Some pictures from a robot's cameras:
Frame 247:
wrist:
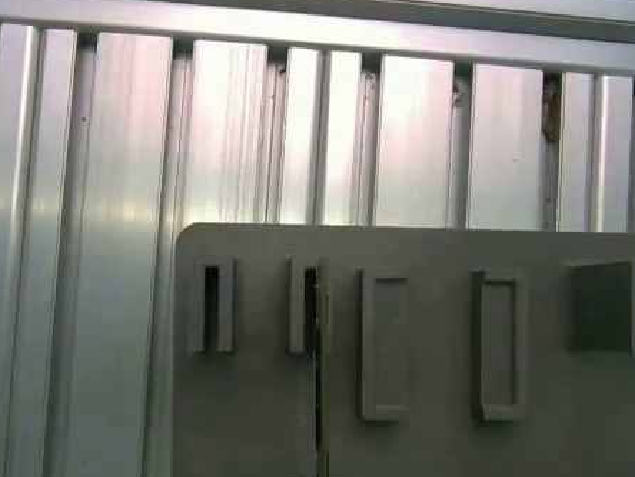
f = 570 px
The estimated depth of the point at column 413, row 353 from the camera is 0.226 metres.
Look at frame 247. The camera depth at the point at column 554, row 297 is 0.236 metres.
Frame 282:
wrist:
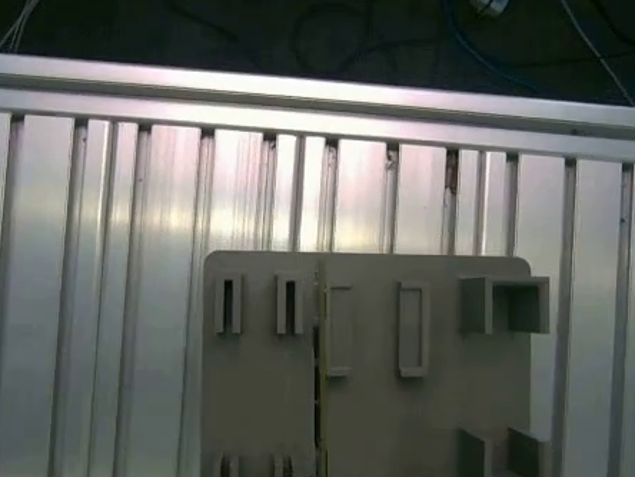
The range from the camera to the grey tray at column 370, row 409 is 0.346 metres.
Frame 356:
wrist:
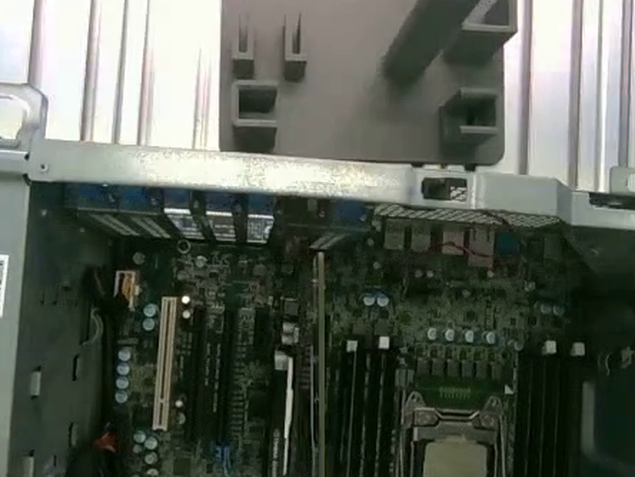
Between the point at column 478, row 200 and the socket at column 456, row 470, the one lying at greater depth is the socket at column 456, row 470.
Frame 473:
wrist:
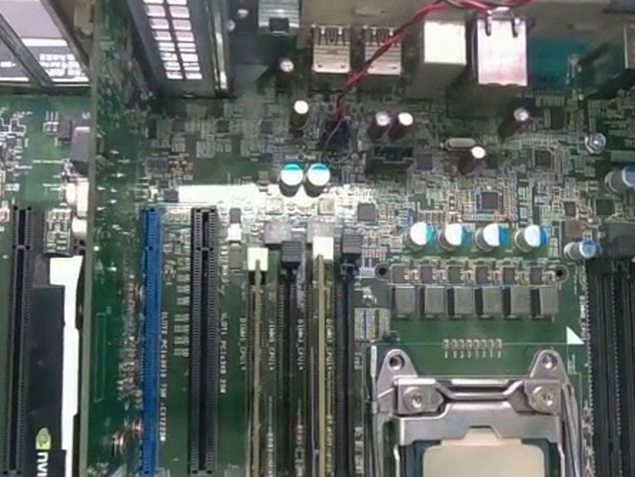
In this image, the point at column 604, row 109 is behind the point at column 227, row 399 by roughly 0.037 metres.
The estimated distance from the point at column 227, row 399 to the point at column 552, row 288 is 0.121 metres.
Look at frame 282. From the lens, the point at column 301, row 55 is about 1.235 metres away.
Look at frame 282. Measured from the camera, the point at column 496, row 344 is 0.361 metres away.
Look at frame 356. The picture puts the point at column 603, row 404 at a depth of 0.385 metres.
